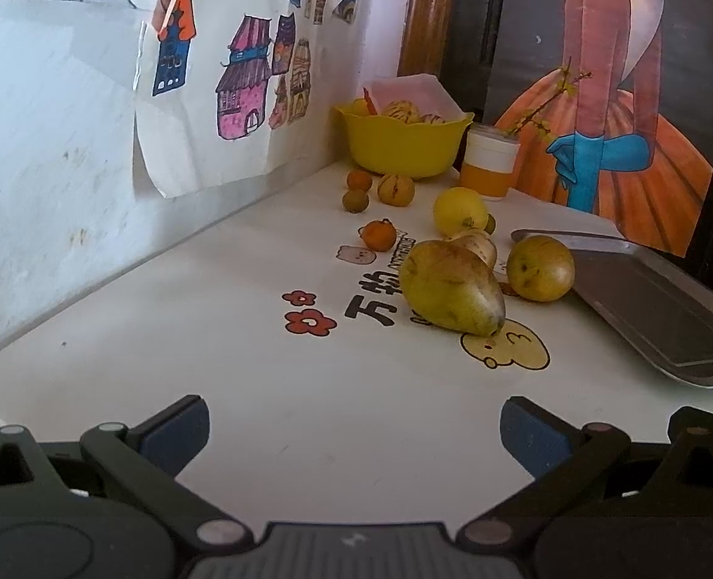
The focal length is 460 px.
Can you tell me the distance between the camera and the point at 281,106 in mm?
432

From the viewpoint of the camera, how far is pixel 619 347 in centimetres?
29.6

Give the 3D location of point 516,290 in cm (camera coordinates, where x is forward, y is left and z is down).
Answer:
(34.1, -12.5, 0.1)

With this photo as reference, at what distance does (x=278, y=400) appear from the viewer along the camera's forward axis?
20.2 cm

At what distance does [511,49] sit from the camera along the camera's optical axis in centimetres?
85.2

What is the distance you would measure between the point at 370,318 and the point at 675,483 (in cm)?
22.9

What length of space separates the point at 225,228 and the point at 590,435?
349mm

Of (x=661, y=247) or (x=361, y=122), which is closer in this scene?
(x=361, y=122)

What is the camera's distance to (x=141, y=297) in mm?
258

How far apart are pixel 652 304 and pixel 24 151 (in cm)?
50.4

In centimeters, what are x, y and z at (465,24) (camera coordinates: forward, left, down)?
(85.7, -23.9, -57.9)

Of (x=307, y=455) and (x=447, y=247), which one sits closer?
(x=307, y=455)

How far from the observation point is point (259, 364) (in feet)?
0.736

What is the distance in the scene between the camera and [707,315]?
36.9 cm

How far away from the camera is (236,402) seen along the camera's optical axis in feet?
0.639

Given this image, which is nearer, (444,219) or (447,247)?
(447,247)

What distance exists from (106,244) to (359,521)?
0.228 m
